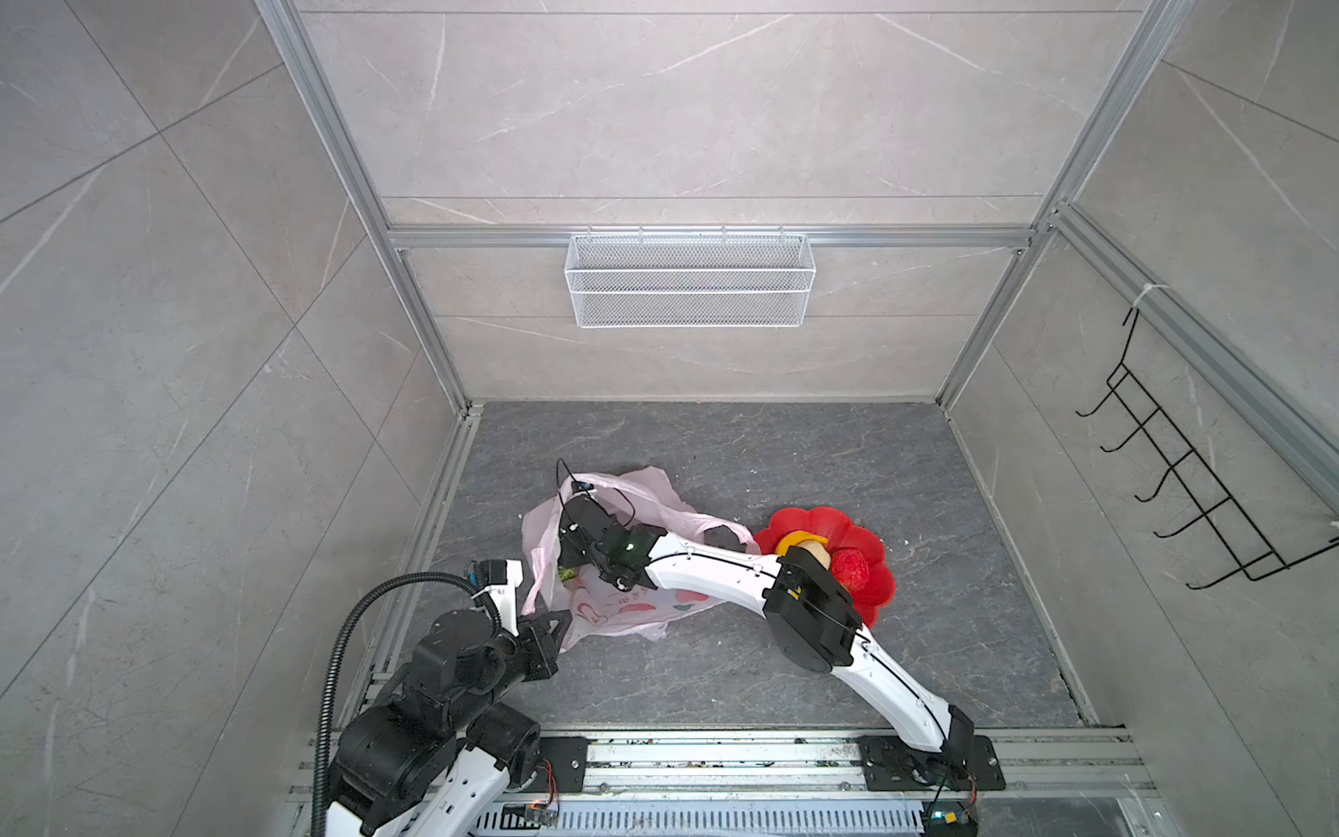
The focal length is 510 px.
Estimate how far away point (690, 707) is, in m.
0.81
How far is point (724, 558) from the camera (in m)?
0.62
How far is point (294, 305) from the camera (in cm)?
74.0
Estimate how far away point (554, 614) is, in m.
0.65
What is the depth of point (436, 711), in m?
0.47
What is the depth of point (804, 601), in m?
0.62
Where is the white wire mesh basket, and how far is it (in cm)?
(758, 284), 90.6 cm
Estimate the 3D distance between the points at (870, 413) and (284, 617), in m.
1.18
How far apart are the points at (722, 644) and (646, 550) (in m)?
0.30
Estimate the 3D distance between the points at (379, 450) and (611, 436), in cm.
45.7
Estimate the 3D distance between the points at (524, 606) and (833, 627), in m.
0.37
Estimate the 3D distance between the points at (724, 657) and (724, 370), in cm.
63.8
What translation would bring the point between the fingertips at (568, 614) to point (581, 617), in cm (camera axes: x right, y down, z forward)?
0.5, 2.6, 6.6
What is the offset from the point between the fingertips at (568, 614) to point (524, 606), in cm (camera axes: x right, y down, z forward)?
-4.3, -2.7, -5.1
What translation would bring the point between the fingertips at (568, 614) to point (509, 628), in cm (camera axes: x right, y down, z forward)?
-4.5, -1.8, -10.0
